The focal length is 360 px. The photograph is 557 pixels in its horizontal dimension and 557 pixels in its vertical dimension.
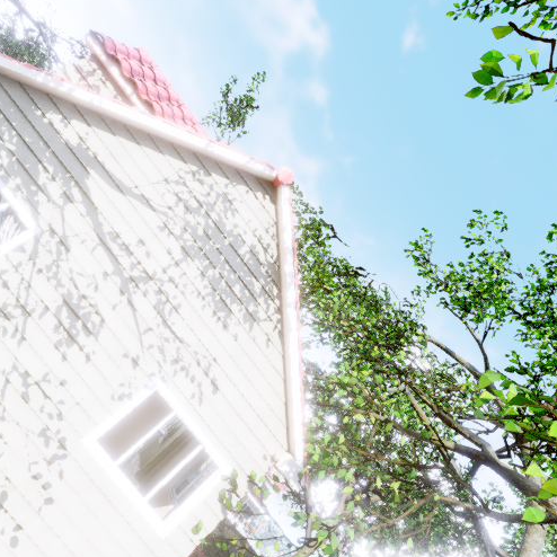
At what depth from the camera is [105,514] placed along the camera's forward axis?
5512 mm

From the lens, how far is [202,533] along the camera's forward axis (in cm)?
599

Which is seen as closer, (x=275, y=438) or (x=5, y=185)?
(x=5, y=185)

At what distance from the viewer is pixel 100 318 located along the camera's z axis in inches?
226

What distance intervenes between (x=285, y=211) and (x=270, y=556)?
202ft

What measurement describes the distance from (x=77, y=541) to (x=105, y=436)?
10.1ft

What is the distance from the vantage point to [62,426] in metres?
5.41

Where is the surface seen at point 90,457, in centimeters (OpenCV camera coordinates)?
(-288, 271, 551)

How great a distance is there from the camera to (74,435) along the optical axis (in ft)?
17.9

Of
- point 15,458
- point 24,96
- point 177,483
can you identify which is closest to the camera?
point 15,458

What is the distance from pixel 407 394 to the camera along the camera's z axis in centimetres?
1609

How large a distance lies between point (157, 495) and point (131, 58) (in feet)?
30.9

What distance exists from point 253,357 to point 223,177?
3405 mm

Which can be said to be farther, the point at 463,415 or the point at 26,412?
the point at 463,415

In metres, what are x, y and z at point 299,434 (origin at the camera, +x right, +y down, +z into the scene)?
(0.34, 2.71, 6.47)

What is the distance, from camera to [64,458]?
17.7 ft

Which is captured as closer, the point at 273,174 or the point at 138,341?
the point at 138,341

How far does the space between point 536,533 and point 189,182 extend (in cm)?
1744

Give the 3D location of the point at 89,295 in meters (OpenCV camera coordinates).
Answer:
(-3.06, 0.27, 5.71)

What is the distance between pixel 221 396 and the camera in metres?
6.32

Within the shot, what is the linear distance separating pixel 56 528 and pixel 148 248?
433 cm

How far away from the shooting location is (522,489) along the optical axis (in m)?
6.15

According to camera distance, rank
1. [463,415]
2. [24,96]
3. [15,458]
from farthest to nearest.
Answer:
[463,415]
[24,96]
[15,458]
